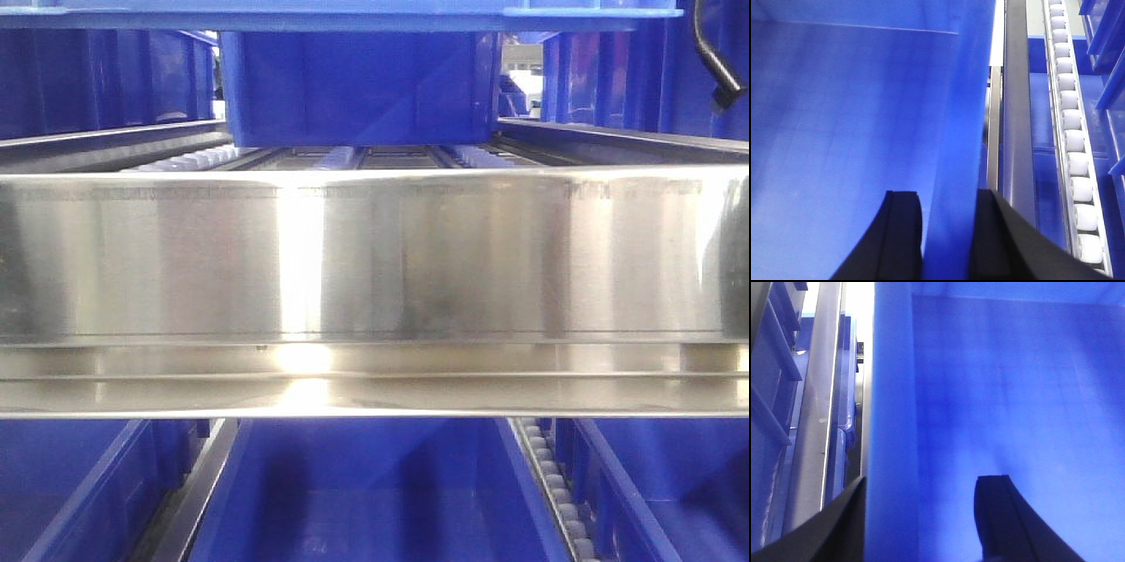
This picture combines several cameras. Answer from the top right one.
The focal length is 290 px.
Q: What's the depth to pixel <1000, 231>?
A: 0.088 m
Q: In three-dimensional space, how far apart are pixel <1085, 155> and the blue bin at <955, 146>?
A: 0.349 m
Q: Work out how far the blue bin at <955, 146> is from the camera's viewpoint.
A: 0.105 m
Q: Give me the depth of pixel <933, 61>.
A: 0.313 m
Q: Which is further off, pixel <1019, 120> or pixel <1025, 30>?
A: Pixel <1025, 30>
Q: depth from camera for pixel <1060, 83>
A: 0.485 m
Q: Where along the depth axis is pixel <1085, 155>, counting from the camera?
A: 0.394 m
